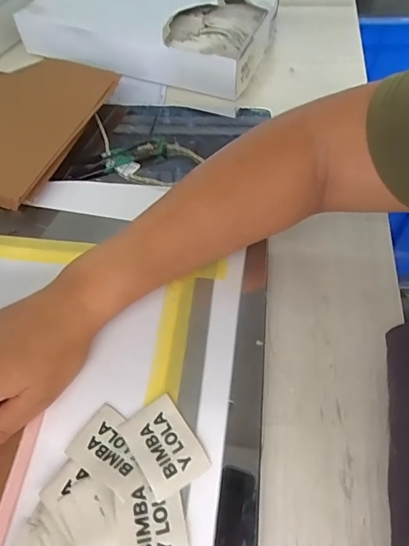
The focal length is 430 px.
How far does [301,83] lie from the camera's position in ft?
1.760

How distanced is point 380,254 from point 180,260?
7.30 inches

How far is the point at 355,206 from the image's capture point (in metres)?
0.330

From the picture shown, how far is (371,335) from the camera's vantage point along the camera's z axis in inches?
13.80

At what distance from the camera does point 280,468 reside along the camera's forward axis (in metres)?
0.303

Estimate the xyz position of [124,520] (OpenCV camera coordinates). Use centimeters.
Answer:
(-4.8, 14.7, 25.9)

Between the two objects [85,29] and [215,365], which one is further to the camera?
[85,29]

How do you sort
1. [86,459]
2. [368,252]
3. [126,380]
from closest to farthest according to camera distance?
[86,459]
[126,380]
[368,252]

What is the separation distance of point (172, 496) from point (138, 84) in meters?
0.465

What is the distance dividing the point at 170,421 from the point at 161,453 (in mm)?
22

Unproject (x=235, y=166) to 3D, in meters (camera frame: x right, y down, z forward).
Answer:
(0.023, -0.078, 0.310)

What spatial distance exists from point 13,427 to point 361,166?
11.80 inches

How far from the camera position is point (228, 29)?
521mm

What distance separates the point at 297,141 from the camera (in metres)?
0.309

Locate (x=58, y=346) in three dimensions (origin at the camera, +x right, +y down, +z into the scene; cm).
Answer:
(-10.0, 5.0, 29.1)

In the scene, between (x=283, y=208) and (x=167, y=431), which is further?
(x=283, y=208)

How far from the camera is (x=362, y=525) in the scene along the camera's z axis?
28.6 centimetres

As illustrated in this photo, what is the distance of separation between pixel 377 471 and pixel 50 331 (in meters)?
0.244

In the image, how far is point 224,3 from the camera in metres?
0.511

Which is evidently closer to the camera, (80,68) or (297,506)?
(297,506)

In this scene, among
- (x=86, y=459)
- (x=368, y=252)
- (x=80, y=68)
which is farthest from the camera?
(x=80, y=68)

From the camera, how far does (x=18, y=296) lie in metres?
0.362

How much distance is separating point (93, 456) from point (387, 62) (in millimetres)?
755
